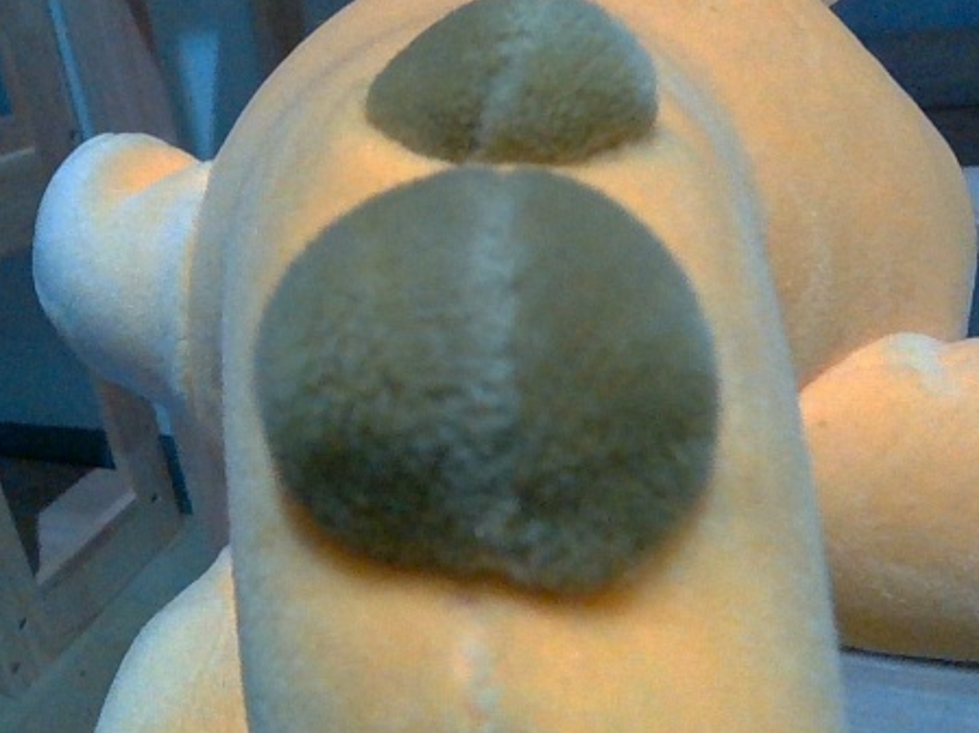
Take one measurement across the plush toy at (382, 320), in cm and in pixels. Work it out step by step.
Physical size ~ 13.7 cm
Endpoints: (55, 320), (962, 320)
Apparent size = 962 - 55 = 907 px
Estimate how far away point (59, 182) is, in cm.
15.0
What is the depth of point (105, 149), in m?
0.153
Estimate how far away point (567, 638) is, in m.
0.052
